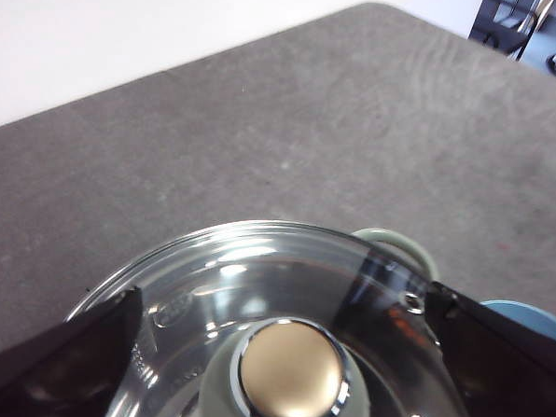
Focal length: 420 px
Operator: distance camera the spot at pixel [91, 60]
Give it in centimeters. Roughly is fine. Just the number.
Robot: 58
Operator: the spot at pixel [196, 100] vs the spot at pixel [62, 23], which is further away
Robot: spot at pixel [196, 100]
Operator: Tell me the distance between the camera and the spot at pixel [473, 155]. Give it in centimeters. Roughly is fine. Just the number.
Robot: 57
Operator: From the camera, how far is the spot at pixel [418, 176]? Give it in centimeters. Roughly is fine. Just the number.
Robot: 53
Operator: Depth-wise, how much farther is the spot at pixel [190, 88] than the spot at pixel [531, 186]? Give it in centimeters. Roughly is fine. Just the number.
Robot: 10
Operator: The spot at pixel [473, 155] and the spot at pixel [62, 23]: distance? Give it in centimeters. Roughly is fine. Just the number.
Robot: 55
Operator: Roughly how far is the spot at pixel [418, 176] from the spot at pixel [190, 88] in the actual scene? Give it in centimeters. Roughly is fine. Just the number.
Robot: 35
